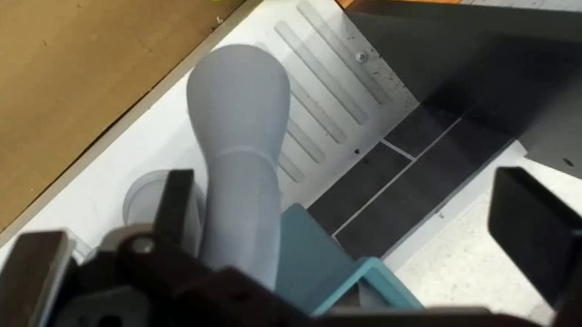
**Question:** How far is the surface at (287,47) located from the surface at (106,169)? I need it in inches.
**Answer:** 5.4 inches

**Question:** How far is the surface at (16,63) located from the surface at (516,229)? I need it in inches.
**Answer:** 14.6 inches

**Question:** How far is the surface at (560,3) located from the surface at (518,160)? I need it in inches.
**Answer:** 3.1 inches

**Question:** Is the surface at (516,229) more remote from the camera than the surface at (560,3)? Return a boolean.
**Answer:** false

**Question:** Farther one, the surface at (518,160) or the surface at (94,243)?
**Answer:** the surface at (94,243)

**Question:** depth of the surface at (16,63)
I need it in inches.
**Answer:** 15.5 inches

